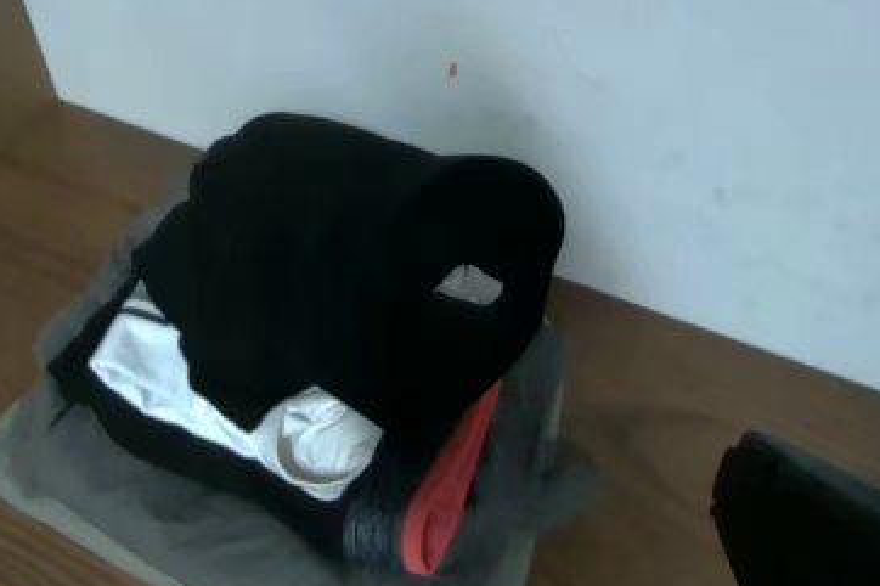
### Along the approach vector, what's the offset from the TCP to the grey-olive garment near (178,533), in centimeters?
about 23.5 cm

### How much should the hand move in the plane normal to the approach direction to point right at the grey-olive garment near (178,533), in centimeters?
9.4 cm left and 28.5 cm down

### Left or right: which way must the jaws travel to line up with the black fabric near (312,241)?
left

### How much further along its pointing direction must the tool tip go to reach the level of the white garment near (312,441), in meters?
about 0.256 m

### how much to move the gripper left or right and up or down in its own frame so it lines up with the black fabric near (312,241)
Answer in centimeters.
2.2 cm left and 14.9 cm down

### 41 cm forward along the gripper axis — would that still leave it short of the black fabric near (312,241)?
no

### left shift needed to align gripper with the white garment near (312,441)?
yes

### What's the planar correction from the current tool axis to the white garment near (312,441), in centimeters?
2.0 cm left and 23.7 cm down

